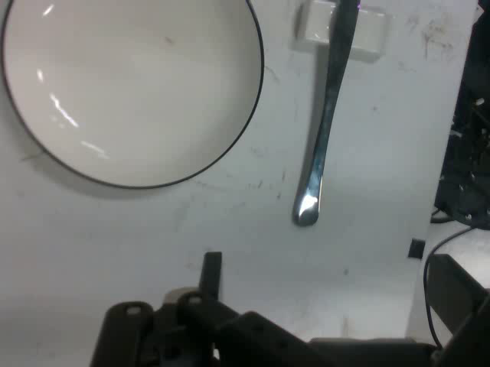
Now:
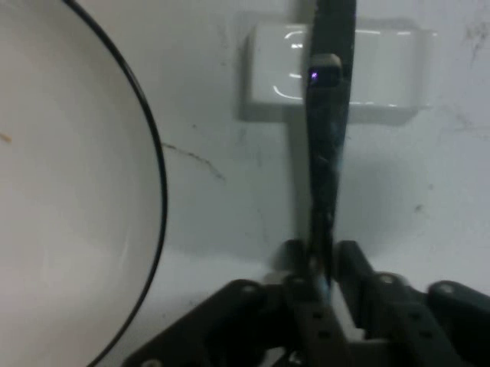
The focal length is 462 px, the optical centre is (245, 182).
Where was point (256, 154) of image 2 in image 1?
[297, 69]
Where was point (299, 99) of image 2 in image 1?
[326, 40]
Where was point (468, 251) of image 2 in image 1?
[396, 134]
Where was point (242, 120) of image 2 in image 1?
[292, 50]
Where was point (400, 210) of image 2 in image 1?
[365, 109]
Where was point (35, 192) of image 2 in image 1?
[180, 74]
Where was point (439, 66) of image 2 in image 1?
[393, 35]
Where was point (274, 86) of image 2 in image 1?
[316, 32]
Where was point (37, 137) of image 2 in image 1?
[186, 43]
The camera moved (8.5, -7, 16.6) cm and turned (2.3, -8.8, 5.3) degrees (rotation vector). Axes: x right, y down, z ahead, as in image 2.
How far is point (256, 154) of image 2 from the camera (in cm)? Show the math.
Same point in image 1: (297, 69)
Lens distortion: small
Without the rotation = (297, 69) rotated by (-2.3, 8.8, -5.3) degrees = (360, 78)
Shift in x = 360 - 256 = 104 px
Pixels from centre = 360 - 245 = 115 px
Depth = (focal length * move right - pixels from centre * move ahead) / shift = (462 * 8.5 - 115 * 16.6) / 104 = (3927 - 1909) / 104 = 2018 / 104 = 19.4 cm
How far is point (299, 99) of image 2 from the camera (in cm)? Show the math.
Same point in image 1: (326, 40)
Lens distortion: small
Without the rotation = (326, 40) rotated by (-2.3, 8.8, -5.3) degrees = (387, 45)
Shift in x = 387 - 299 = 88 px
Pixels from centre = 387 - 245 = 142 px
Depth = (focal length * move right - pixels from centre * move ahead) / shift = (462 * 8.5 - 142 * 16.6) / 88 = (3927 - 2357.2) / 88 = 1569.8 / 88 = 17.8 cm
